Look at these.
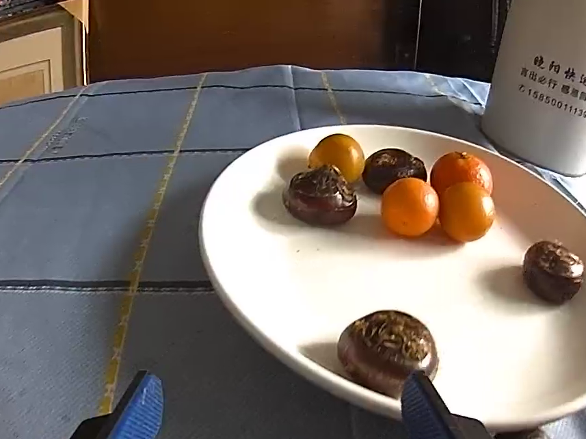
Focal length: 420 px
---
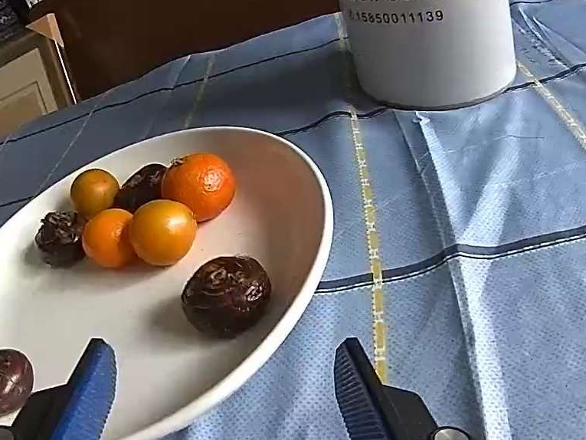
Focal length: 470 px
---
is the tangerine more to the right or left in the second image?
Left.
